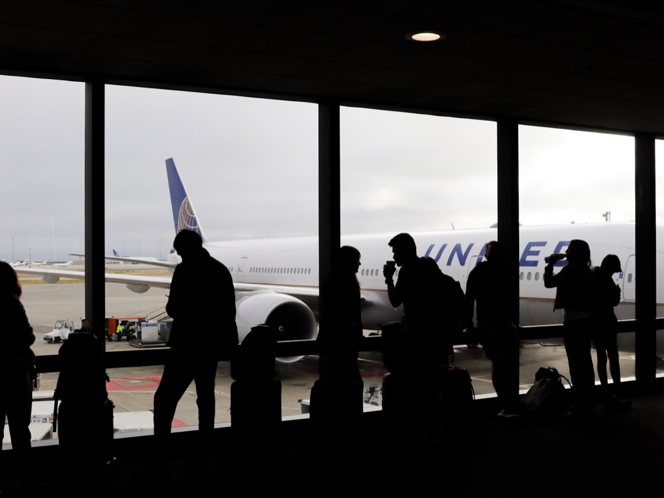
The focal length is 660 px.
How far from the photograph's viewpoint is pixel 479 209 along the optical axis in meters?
8.51

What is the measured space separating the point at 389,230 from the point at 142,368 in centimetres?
674

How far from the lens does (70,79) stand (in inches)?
160

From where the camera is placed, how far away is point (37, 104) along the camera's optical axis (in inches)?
159

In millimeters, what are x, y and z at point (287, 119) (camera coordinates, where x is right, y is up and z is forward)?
(-335, 980, 4984)

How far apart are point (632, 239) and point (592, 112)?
3.34 meters

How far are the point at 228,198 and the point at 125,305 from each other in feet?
41.0

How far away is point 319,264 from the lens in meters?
4.82

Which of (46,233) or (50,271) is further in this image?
(50,271)

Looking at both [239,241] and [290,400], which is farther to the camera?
[239,241]

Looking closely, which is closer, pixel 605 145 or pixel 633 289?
pixel 605 145

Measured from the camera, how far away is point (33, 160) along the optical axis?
425 cm

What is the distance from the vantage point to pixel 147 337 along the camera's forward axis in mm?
5027

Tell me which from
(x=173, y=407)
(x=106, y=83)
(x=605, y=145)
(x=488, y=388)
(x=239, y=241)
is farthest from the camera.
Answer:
(x=239, y=241)

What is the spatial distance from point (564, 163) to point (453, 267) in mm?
3530

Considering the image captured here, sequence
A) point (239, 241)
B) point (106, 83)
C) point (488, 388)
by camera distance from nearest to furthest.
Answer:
point (106, 83) < point (488, 388) < point (239, 241)

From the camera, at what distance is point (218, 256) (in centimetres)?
1483

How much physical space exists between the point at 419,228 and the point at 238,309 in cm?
456

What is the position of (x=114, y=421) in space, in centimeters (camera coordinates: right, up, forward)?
(-142, -112, 428)

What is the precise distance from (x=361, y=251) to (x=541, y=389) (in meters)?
6.36

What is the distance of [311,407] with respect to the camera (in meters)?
4.02

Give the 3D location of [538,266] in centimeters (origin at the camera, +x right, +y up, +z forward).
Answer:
(267, -23, 849)

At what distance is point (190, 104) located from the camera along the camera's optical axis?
4597 mm
